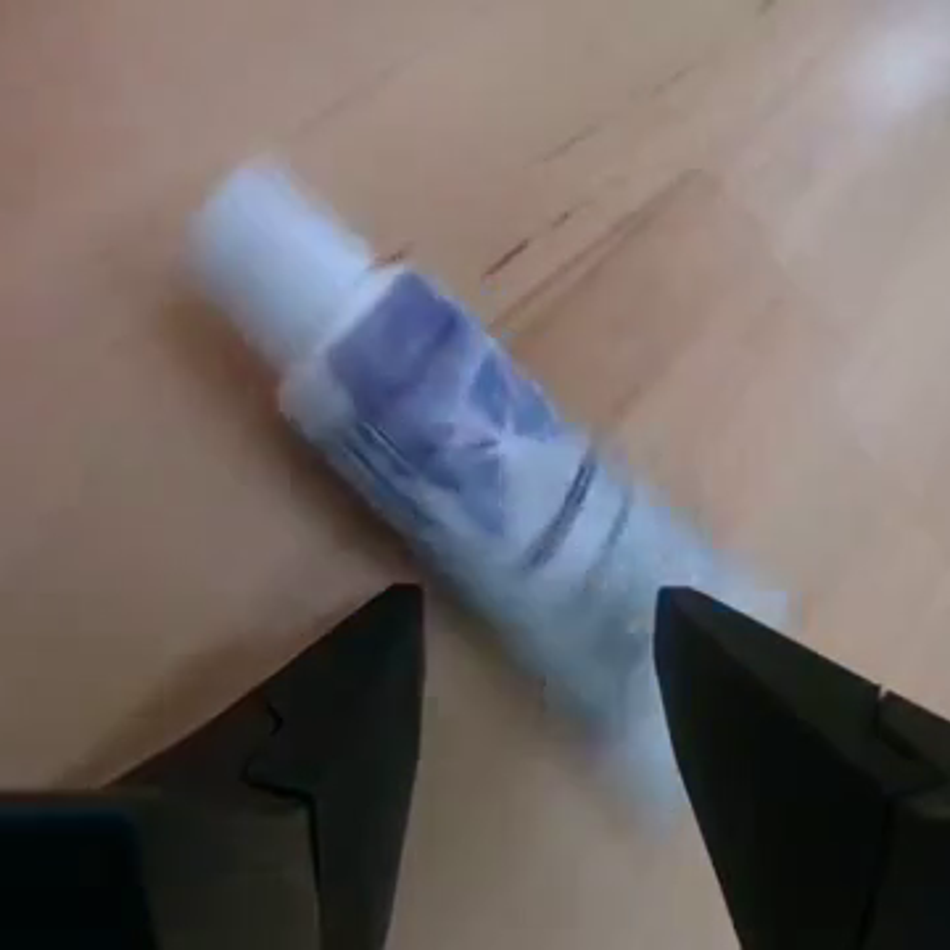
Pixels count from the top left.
Query: Vertical offset of the small white-blue toothpaste tube w.r.t. gripper axis, tool frame. Use centimeters.
Result: 1.3 up
Query: Guess how far the small white-blue toothpaste tube is from the lens. Use centimeters. Number only.
Result: 10.4
